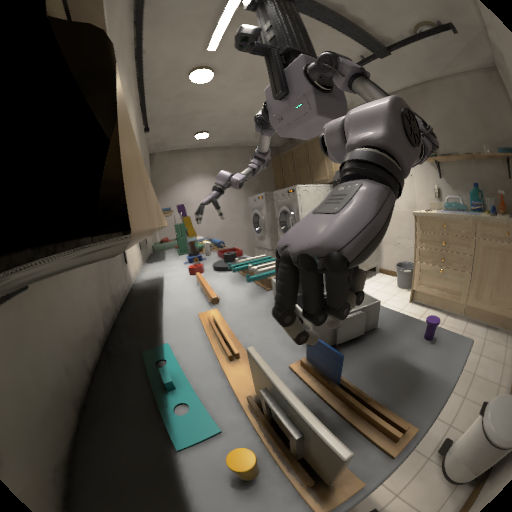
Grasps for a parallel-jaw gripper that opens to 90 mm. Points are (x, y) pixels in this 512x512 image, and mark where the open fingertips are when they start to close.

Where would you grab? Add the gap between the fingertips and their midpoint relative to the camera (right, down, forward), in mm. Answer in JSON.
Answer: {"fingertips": [[222, 479], [270, 458]], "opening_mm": 46, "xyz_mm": [-8, 180, 105]}

